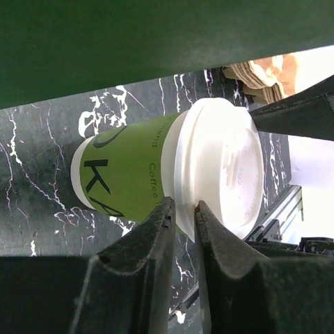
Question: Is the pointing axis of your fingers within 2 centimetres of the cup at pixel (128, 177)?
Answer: Nope.

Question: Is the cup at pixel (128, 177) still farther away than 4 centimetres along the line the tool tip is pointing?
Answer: Nope.

